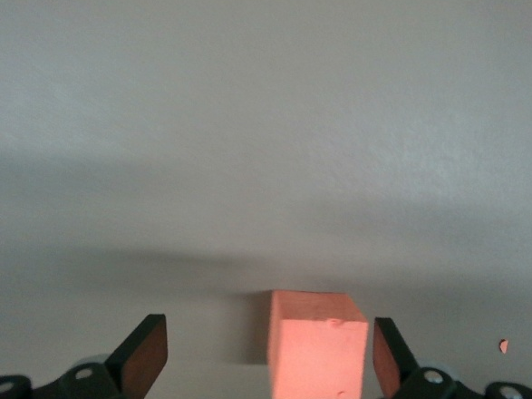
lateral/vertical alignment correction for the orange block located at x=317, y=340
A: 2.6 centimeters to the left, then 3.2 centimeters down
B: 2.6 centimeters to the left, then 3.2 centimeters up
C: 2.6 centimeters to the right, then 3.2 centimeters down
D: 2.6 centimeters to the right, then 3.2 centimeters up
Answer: C: 2.6 centimeters to the right, then 3.2 centimeters down
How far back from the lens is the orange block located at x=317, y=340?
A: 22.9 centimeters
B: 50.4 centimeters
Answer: A: 22.9 centimeters
